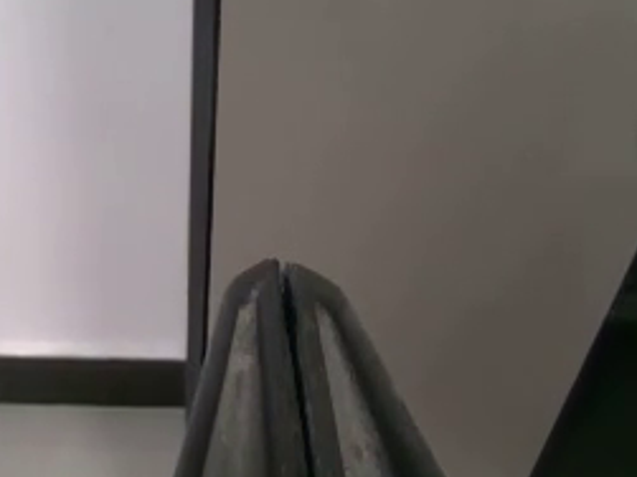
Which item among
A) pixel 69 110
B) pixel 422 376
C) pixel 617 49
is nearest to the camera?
pixel 617 49

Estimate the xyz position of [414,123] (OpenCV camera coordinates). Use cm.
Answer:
(3.6, -4.3, 33.2)

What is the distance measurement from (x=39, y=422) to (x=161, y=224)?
0.22 meters

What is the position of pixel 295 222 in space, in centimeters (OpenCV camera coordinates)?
(-1.0, -0.6, 35.1)

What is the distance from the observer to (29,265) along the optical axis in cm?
61.0

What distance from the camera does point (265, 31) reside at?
0.986ft

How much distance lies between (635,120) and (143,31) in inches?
11.80

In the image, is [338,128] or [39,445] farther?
[39,445]

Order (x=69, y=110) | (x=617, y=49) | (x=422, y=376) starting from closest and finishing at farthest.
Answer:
(x=617, y=49), (x=422, y=376), (x=69, y=110)

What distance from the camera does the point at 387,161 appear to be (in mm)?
341

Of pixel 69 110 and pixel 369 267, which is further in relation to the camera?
pixel 69 110

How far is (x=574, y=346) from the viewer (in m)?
0.42

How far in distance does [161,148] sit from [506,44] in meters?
0.31

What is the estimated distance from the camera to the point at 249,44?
0.30m

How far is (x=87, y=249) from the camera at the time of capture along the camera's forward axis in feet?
2.00

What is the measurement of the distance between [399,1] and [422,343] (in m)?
0.17

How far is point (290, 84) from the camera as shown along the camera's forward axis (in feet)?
1.03

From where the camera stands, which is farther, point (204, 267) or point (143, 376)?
point (143, 376)

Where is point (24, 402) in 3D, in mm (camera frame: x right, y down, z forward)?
(-252, 141, 681)

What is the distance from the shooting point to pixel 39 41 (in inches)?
20.20

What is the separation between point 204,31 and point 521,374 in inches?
9.54

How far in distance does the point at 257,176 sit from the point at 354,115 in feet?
0.14

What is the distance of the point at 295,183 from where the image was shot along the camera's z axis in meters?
0.34
